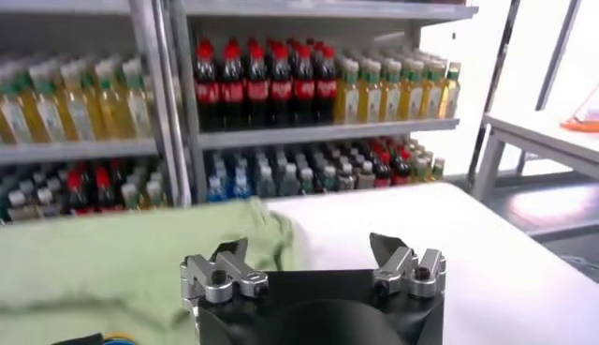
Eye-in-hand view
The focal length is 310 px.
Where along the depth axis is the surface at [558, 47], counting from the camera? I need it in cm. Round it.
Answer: 173cm
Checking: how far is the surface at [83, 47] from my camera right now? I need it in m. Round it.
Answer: 1.02m
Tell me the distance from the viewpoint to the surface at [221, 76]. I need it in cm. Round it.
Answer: 87cm
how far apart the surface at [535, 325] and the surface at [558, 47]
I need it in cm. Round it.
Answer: 209cm
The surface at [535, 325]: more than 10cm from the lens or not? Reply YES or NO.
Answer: YES
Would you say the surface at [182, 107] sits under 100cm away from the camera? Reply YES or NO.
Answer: YES
